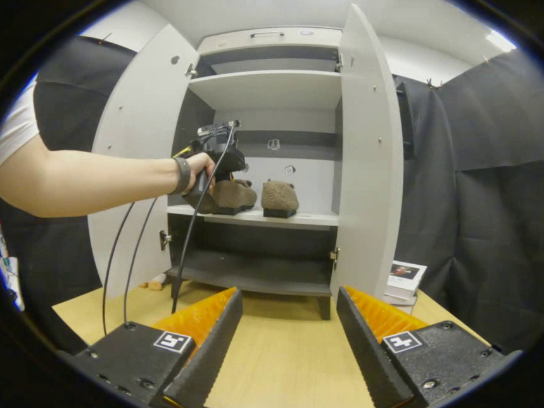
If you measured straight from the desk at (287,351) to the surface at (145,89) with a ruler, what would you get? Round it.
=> 75 cm
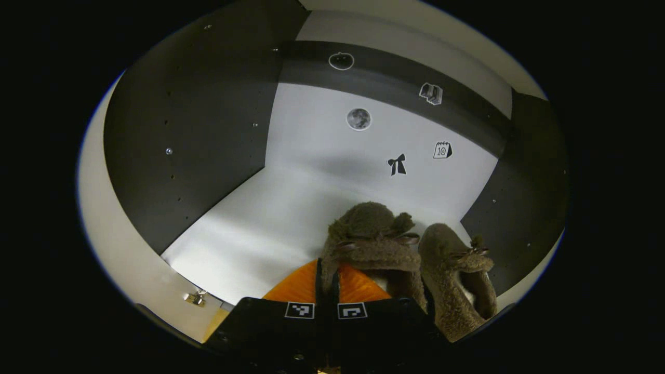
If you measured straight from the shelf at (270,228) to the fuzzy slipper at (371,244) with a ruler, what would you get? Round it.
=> 14 cm
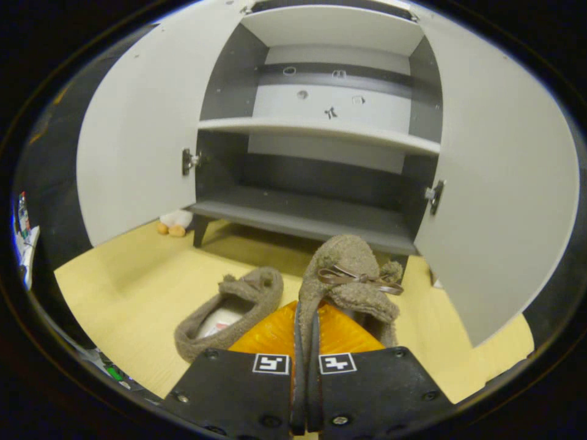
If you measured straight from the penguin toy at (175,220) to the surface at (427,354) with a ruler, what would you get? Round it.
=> 64 cm
